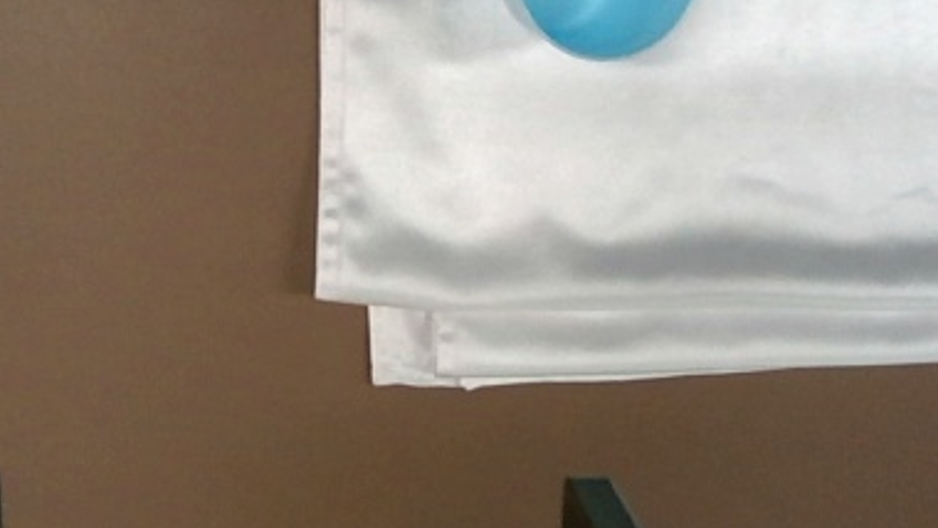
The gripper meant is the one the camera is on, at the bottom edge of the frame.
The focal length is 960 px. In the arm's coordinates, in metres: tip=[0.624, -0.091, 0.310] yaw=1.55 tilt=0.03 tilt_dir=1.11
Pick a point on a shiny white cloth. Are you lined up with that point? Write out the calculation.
Shiny white cloth: at (865, 161)
Going straight down, the gripper lands at: (305, 220)
Error right in the picture ≈ 0.281 m
Error up in the picture ≈ 0.024 m
Picture right, in the arm's axes = (cos(yaw), sin(yaw)) = (cos(1.55), sin(1.55)) = (0.021, 1.000)
Picture up, in the arm's axes = (-sin(yaw), cos(yaw)) = (-1.000, 0.021)
Move = error right × picture right + error up × picture up = 0.281 × (0.021, 1.000) + 0.024 × (-1.000, 0.021) = (-0.018, 0.282) m
Target = tip + move = (0.624, -0.091) + (-0.018, 0.282) = (0.606, 0.191) m
Distance to move = √((-0.018)² + 0.282²) = 0.283 m
Lined up (within 0.02 m)? 0.283 ≥ 0.02, so no
